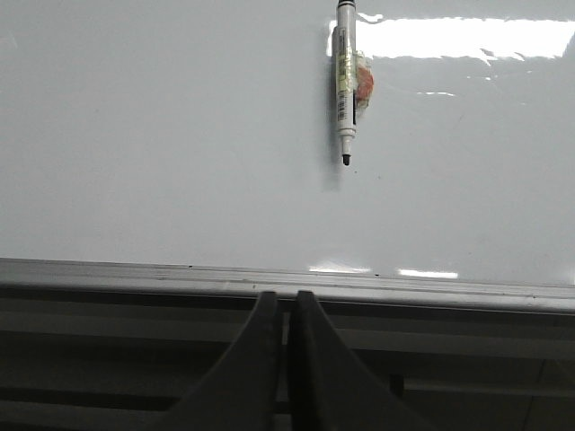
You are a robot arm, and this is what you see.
In the wrist camera view, aligning the jaws with the marker takes a move of 5 cm right and 4 cm up.
In the pointing direction, the distance still to close between the jaws and the marker is 25 cm.
